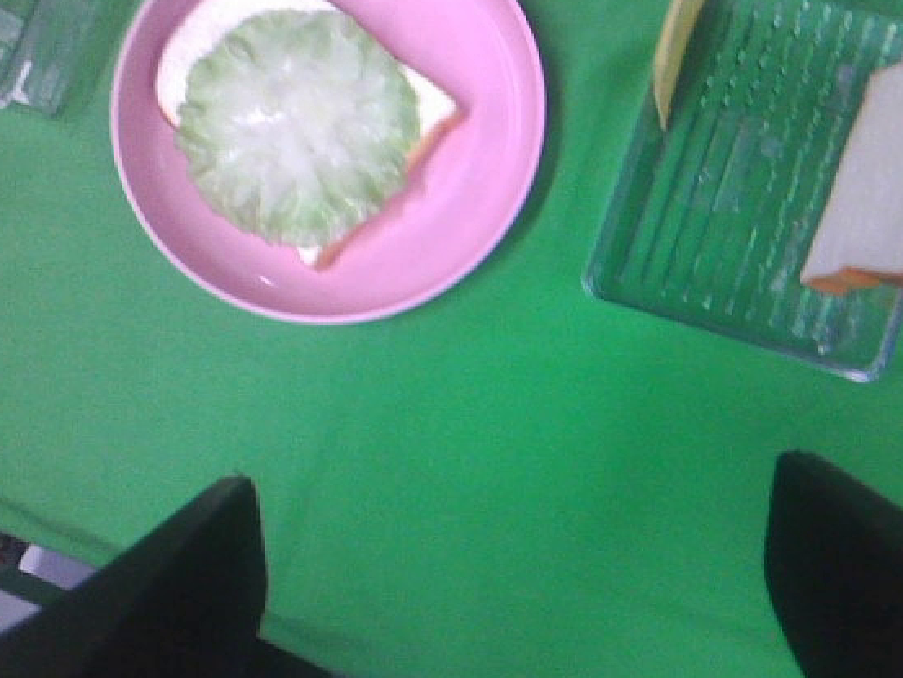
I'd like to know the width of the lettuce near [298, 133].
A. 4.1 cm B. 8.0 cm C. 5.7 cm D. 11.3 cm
D.
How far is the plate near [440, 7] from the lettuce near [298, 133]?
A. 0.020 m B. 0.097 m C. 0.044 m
B.
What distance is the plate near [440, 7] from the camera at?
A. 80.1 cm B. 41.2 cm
B.
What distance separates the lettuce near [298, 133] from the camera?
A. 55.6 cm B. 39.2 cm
B.
